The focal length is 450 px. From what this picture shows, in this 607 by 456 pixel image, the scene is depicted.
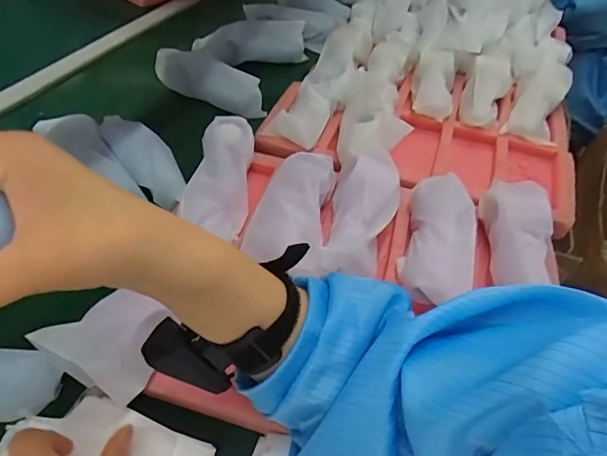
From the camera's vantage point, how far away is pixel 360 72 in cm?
69.3

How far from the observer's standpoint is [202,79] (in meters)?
0.707

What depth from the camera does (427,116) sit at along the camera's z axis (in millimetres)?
697

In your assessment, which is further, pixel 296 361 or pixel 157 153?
pixel 157 153

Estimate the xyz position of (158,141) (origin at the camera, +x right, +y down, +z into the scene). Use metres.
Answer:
(-0.187, -0.112, 0.587)

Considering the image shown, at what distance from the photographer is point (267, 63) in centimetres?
81.3

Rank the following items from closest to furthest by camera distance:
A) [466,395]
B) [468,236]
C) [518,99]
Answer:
[466,395] < [468,236] < [518,99]

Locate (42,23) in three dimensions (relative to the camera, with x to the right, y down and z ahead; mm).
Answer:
(-548, -430, 955)

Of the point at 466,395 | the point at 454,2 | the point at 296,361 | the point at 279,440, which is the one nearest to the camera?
the point at 466,395

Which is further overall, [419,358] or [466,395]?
[419,358]

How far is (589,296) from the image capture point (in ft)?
0.972

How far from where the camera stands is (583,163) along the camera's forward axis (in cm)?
110.3

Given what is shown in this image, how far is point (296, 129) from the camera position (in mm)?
612

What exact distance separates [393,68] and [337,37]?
0.105 metres

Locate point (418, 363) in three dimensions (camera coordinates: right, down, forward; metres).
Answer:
(0.069, 0.081, 0.272)

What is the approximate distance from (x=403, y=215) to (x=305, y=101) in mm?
209

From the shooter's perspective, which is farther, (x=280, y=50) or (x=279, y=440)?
(x=280, y=50)

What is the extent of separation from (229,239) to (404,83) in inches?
18.32

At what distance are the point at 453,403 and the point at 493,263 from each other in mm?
282

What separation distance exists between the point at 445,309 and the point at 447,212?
0.749ft

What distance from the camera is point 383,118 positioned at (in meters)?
0.617

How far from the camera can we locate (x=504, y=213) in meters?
0.507

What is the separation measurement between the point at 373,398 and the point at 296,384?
0.052m
